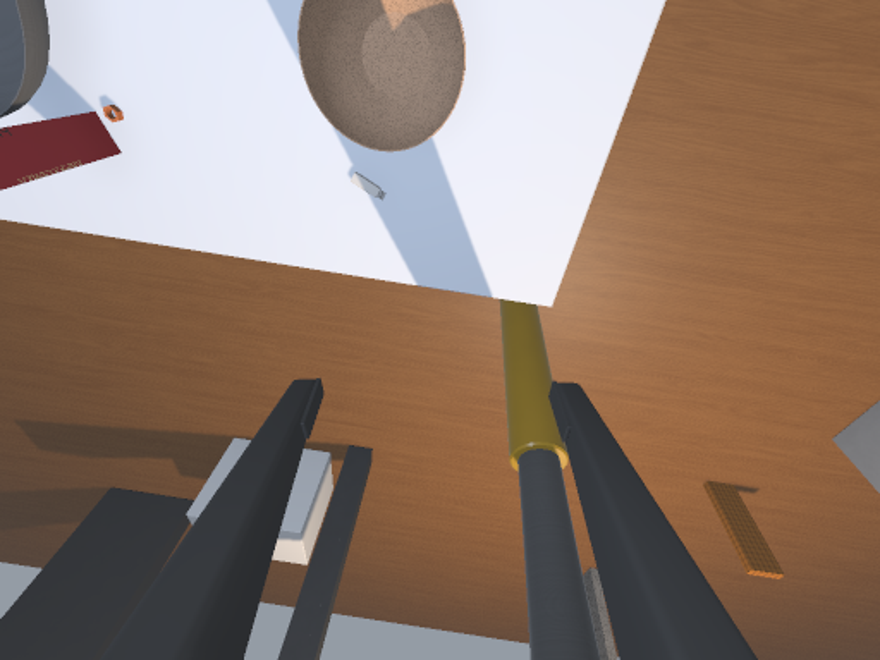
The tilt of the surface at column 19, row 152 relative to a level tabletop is 90°.
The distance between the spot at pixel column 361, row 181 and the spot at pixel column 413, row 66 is 108mm.
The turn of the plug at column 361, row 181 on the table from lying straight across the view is 33°.
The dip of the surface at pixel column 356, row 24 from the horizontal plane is 42°.
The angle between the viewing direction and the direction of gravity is 37°.
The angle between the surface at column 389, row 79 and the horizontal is 0°.
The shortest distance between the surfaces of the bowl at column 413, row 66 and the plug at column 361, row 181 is 56mm.
